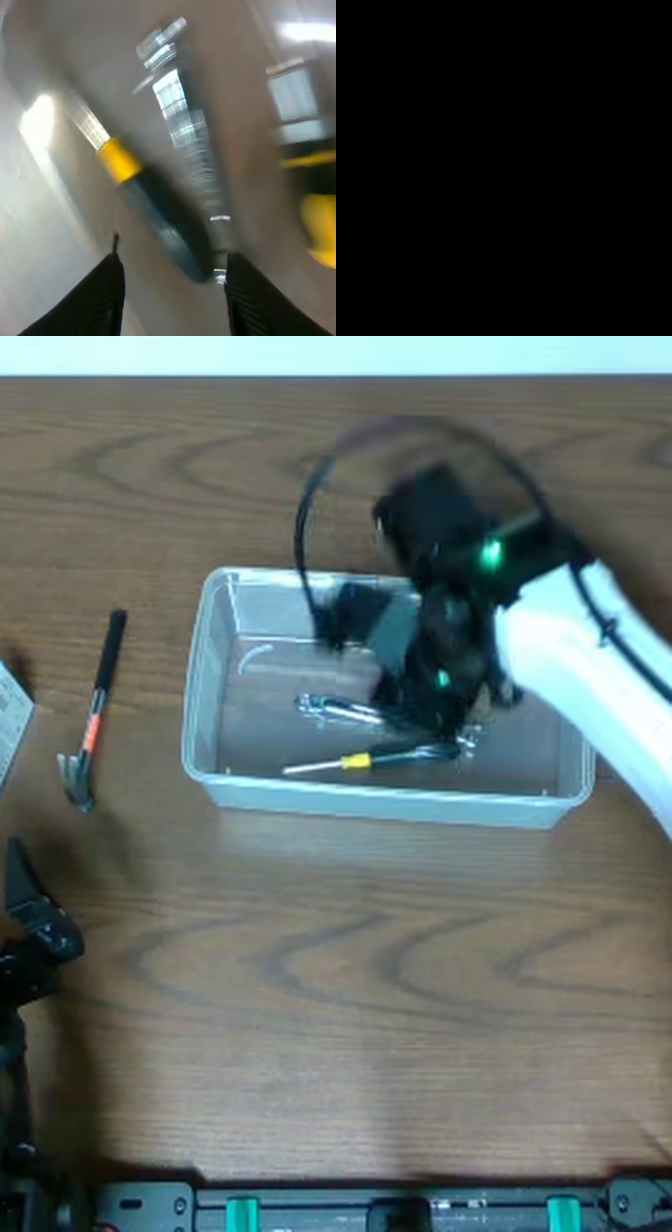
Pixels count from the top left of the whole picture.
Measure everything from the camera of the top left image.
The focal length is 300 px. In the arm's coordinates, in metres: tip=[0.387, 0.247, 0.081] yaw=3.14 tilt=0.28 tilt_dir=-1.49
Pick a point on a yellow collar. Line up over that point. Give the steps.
Yellow collar: pixel (120, 161)
Where the gripper would land: (178, 200)
Error right in the picture ~ -0.034 m
Error up in the picture ~ 0.024 m
Picture right, in the arm's axes = (cos(yaw), sin(yaw)) = (cos(3.14), sin(3.14)) = (-1.000, 0.002)
Picture up, in the arm's axes = (-sin(yaw), cos(yaw)) = (-0.002, -1.000)
Move = error right * picture right + error up * picture up = -0.034 * (-1.000, 0.002) + 0.024 * (-0.002, -1.000) = (0.034, -0.024) m
New position = tip + move = (0.387, 0.247) + (0.034, -0.024) = (0.421, 0.223) m
Length of the move = sqrt(0.034**2 + (-0.024)**2) = 0.042 m
Lined up already (within 0.02 m)? 0.042 >= 0.02, so no
